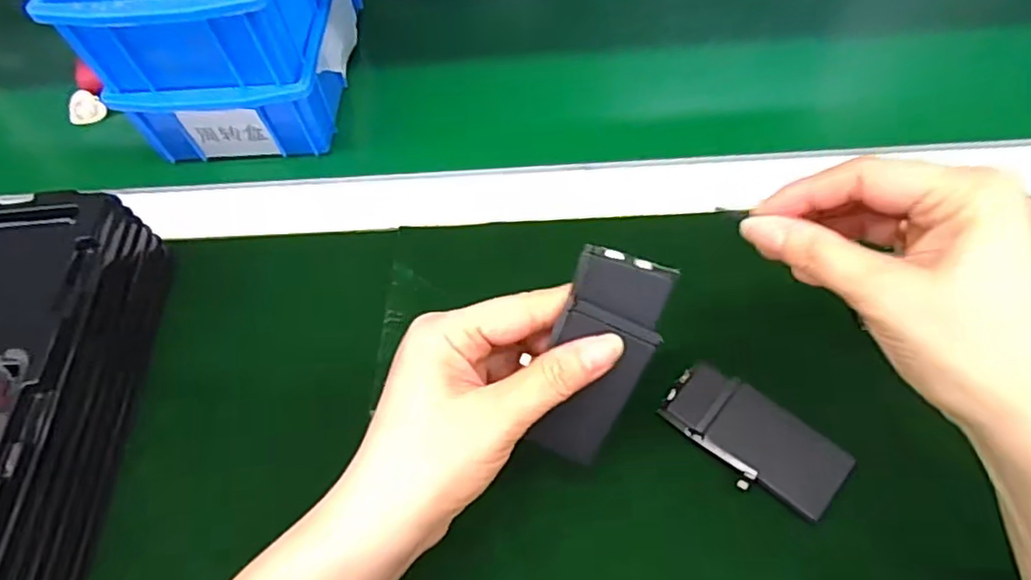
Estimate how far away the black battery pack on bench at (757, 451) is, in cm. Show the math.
Edges: (669, 389), (833, 499)
Actual size ~ 9.6 cm
Size in the image = sqrt((833 - 669)**2 + (499 - 389)**2) = 197 px
Focal length ~ 620 px
Distance = focal length * actual size / size in the image = 620 * 9.6 / 197 = 30.2 cm
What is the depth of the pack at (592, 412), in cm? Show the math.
Edges: (634, 256), (561, 456)
Actual size ~ 8.8 cm
Size in the image = sqrt((634 - 561)**2 + (456 - 256)**2) = 213 px
Distance = focal length * actual size / size in the image = 620 * 8.8 / 213 = 25.6 cm
